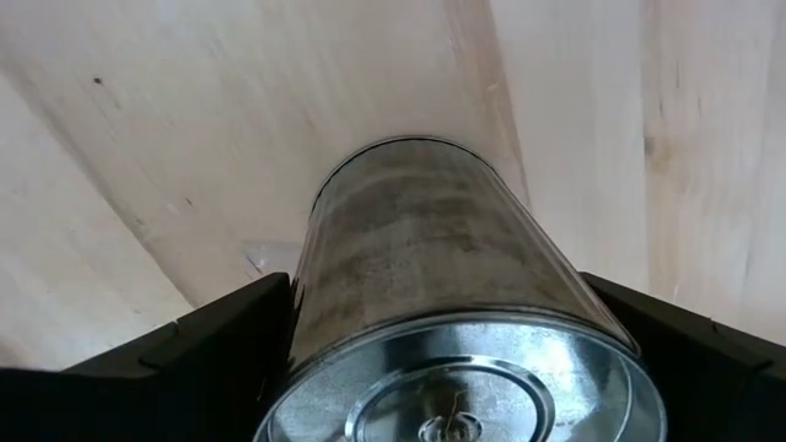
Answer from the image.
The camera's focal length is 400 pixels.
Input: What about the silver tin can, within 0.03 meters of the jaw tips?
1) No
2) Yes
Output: 1
